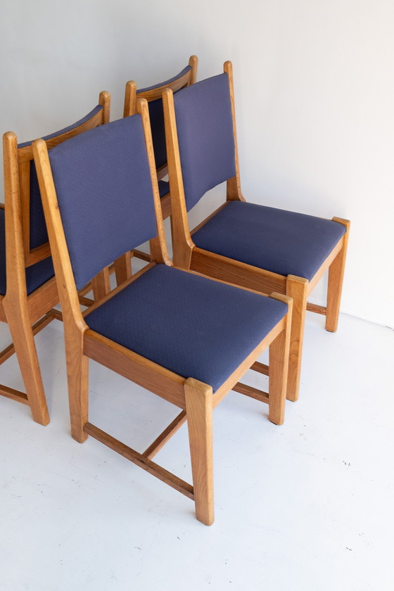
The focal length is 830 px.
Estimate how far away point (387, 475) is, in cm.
211.8
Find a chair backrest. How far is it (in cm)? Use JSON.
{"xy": [103, 194], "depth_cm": 195.3}
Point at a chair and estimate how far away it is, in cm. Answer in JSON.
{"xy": [153, 301], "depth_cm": 202.3}
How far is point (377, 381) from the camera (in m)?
2.41
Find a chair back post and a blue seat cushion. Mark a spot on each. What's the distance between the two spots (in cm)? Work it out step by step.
Chair back post: at (58, 240), depth ≈ 186.6 cm
Blue seat cushion: at (188, 322), depth ≈ 194.4 cm
Offset in the image plane ≈ 34.5 cm
Depth offset = 194.4 - 186.6 = 7.8 cm
Distance = √(offset in the image plane² + depth offset²) = √(34.5² + 7.8²) = 35.4 cm
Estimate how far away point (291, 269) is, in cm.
217.4
